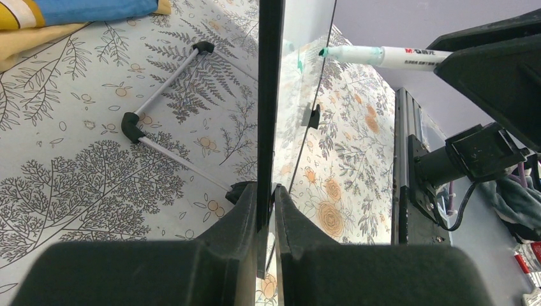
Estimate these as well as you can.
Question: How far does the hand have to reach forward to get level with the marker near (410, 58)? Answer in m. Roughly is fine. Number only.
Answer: 0.04

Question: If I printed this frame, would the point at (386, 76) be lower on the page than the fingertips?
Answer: no

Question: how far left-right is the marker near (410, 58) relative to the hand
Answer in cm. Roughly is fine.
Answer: 7 right

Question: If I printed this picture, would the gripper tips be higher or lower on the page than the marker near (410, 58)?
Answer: lower

